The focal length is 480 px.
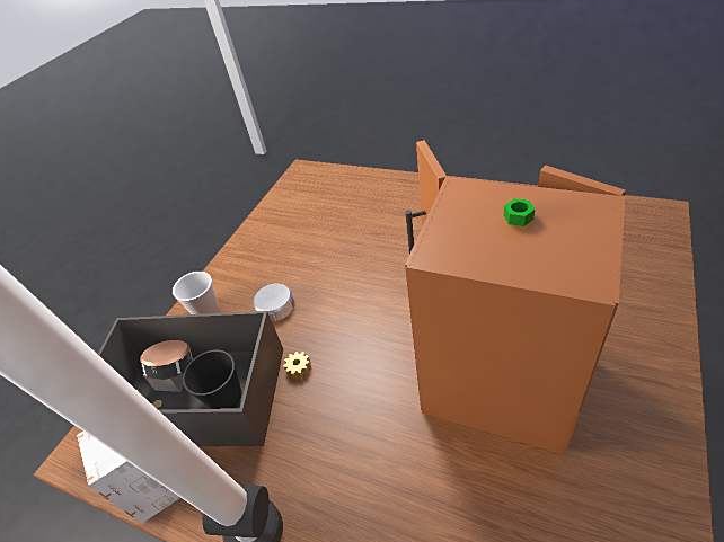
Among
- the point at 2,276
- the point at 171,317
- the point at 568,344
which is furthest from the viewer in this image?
the point at 171,317

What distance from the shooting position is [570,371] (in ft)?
1.97

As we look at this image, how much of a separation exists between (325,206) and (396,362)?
52.8 centimetres

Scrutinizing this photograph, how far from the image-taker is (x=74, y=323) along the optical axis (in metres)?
2.16

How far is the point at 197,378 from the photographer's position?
87.6cm

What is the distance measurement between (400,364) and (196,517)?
41.9cm

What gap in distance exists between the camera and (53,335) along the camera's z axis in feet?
1.08

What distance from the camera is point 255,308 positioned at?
1.01 metres

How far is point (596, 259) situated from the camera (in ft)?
1.79

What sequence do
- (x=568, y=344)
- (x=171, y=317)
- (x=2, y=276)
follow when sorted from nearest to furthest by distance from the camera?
(x=2, y=276) < (x=568, y=344) < (x=171, y=317)

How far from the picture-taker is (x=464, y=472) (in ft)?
2.46

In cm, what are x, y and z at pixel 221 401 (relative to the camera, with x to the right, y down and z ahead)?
(-24.6, 22.9, 84.5)

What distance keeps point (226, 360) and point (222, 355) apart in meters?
0.01

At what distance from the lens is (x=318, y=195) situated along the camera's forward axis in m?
1.31

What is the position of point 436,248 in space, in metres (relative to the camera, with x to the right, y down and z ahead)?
(0.092, -0.028, 0.594)

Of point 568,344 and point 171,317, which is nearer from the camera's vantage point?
point 568,344

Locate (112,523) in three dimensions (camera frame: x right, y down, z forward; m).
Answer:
(-0.783, 0.791, 1.513)

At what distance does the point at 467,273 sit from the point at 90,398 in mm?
392

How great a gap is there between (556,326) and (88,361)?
1.535 feet

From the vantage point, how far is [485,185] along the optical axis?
66.8cm

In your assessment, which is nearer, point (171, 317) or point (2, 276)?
point (2, 276)

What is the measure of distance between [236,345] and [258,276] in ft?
0.70
